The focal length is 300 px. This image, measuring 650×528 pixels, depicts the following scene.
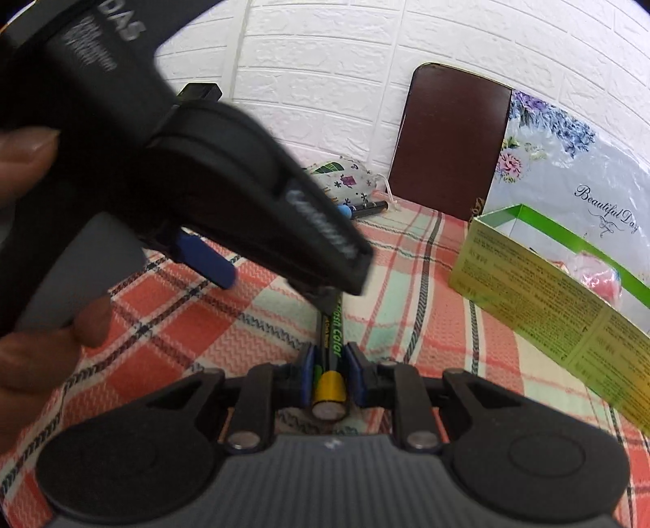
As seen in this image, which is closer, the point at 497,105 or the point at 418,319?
the point at 418,319

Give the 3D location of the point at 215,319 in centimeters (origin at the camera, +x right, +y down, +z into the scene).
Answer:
(-7.3, 2.4, 17.7)

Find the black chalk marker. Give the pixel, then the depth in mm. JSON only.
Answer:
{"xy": [334, 325], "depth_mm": 155}

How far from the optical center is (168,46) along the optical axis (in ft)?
1.68

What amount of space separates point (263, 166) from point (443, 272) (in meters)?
0.24

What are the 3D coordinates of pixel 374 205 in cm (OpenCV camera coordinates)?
(5.3, -9.6, 37.8)

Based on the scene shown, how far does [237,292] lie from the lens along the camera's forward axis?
0.664ft

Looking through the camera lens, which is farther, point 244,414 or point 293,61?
point 293,61

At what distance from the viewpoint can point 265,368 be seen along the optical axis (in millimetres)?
92

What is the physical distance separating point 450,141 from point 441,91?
88 millimetres

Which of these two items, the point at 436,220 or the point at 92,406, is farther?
the point at 436,220

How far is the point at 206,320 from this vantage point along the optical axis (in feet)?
0.57

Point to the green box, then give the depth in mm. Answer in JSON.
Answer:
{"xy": [569, 297], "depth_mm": 180}

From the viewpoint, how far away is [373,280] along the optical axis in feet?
0.81

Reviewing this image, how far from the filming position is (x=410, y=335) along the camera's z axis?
19.4cm

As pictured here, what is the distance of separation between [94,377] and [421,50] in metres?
0.59

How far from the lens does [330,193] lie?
0.34 meters

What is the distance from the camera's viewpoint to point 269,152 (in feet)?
0.22

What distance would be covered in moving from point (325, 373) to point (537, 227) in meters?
0.39
